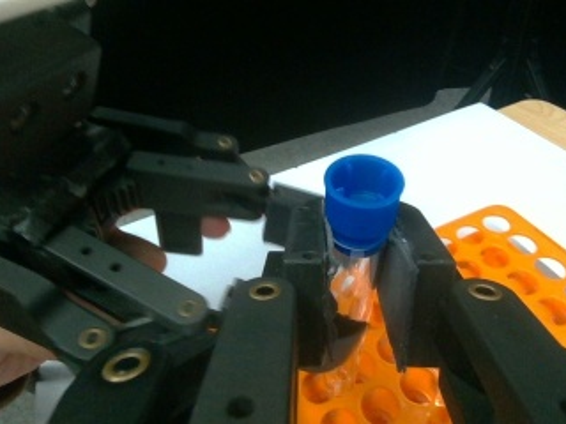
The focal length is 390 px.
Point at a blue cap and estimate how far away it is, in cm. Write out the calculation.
Position in the image: (363, 177)
Opposite edges: (364, 156), (364, 253)
Size in pixels = 253 - 156 = 97 px
True size ≈ 1.9 cm
Depth = focal length · true size / size in pixels = 390 · 1.9 / 97 = 7.6 cm
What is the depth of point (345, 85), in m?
1.266
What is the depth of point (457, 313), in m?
0.064
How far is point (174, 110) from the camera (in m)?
1.076
